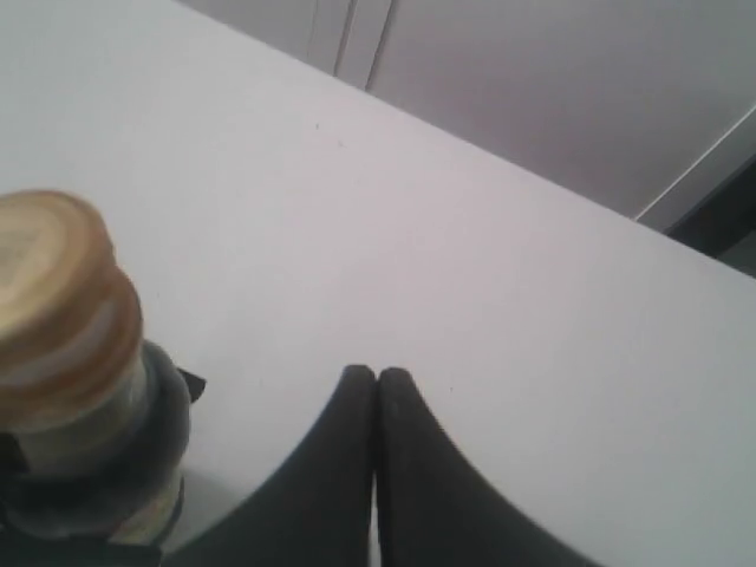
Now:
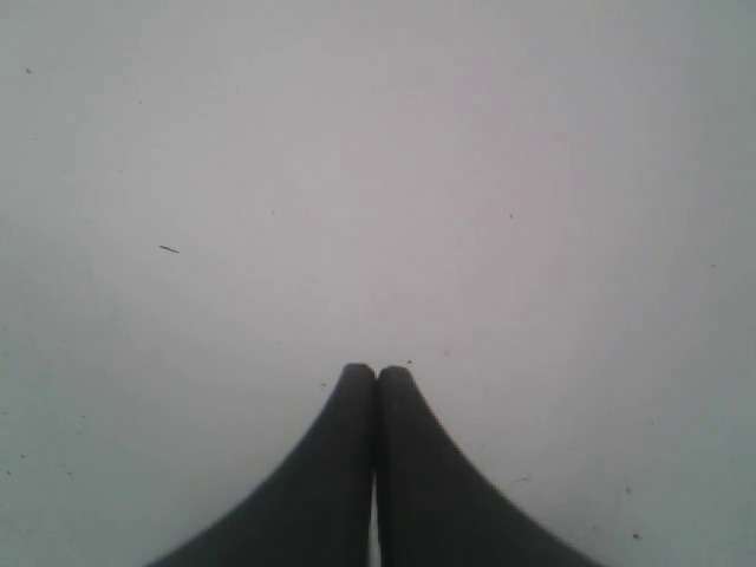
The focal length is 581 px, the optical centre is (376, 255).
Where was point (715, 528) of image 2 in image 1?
out of view
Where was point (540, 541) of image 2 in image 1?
on the gripper
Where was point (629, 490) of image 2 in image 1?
out of view
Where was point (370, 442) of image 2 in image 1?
on the gripper
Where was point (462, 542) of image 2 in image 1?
on the gripper
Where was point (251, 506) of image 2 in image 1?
on the gripper
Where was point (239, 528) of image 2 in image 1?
on the gripper
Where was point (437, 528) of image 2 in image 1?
on the gripper
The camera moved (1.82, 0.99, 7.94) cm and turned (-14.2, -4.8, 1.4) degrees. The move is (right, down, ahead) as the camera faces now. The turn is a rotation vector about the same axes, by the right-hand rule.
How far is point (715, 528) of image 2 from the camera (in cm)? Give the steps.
Match in image 1: out of view, so can't triangulate
Estimated depth ≈ 26.2 cm
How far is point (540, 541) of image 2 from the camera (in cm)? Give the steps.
Match in image 1: it moves with the camera, so can't triangulate
Estimated depth ≈ 6.4 cm
